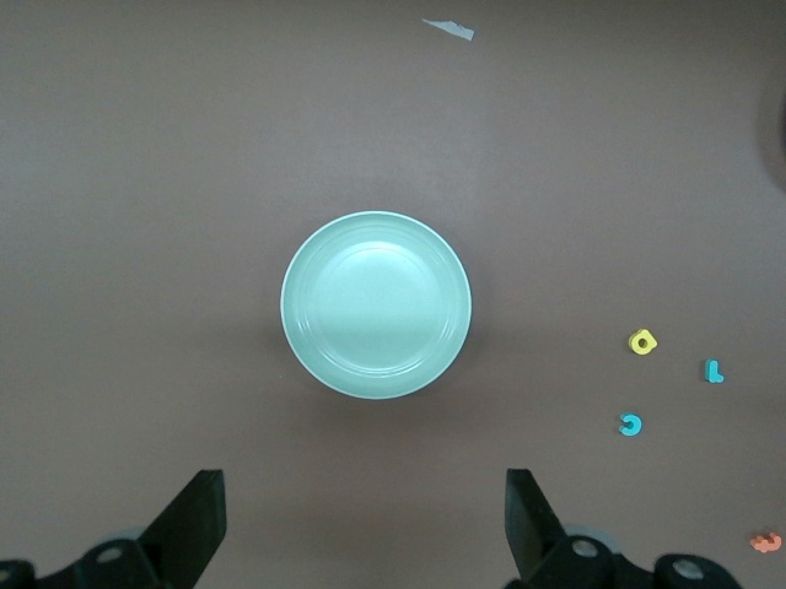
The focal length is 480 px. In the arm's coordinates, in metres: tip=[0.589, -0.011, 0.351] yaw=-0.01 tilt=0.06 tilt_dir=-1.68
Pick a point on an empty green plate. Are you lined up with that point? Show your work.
Empty green plate: at (377, 306)
Where the gripper would land: (389, 308)
Error right in the picture ~ -0.013 m
Error up in the picture ~ 0.003 m
Picture right, in the arm's axes = (cos(yaw), sin(yaw)) = (cos(-0.01), sin(-0.01)) = (1.000, -0.010)
Picture up, in the arm's axes = (-sin(yaw), cos(yaw)) = (0.010, 1.000)
Move = error right * picture right + error up * picture up = -0.013 * (1.000, -0.010) + 0.003 * (0.010, 1.000) = (-0.013, 0.003) m
New position = tip + move = (0.589, -0.011) + (-0.013, 0.003) = (0.576, -0.008) m
Distance to move = sqrt((-0.013)**2 + 0.003**2) = 0.013 m
Lined up (within 0.02 m)? 0.013 < 0.02, so yes
